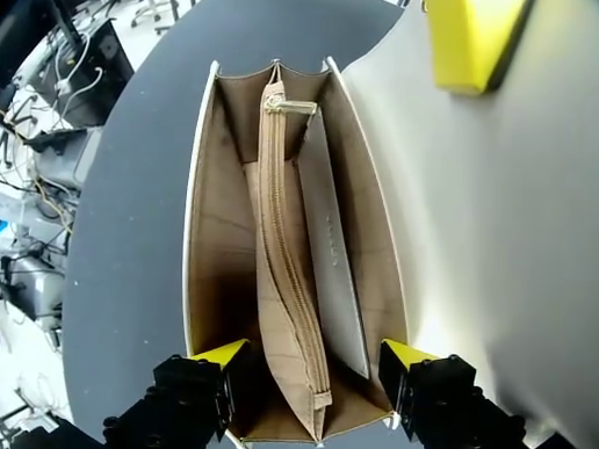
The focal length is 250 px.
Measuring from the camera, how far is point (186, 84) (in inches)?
9.00

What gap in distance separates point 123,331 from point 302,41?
1.291 ft

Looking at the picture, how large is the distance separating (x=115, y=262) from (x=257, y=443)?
222 millimetres

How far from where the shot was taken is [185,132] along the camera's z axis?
0.217m

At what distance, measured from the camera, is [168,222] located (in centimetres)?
19.8

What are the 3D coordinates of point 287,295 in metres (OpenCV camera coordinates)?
(-0.005, 0.026, 0.088)

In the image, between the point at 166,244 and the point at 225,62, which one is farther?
the point at 225,62

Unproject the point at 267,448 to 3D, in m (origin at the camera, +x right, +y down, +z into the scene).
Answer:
(-0.037, 0.217, 0.165)

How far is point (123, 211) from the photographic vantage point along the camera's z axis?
0.634 feet

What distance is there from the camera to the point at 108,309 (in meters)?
0.172

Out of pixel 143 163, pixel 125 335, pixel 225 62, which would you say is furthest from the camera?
pixel 225 62

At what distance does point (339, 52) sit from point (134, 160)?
0.280 metres

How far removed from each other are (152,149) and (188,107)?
0.058m

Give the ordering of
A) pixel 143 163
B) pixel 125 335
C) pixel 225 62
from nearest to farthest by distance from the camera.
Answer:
pixel 125 335 → pixel 143 163 → pixel 225 62

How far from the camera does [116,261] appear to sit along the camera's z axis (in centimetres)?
18.3

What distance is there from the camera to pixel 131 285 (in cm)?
18.1

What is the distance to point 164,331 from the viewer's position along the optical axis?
17.8cm

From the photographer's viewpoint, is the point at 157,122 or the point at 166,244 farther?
the point at 157,122

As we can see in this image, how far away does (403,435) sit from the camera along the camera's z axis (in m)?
0.183

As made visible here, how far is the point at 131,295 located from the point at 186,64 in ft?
0.882

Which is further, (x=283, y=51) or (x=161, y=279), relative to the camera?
(x=283, y=51)

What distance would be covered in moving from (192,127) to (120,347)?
8.95 inches

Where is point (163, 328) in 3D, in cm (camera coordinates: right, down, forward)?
(-12.3, 8.8, 17.9)
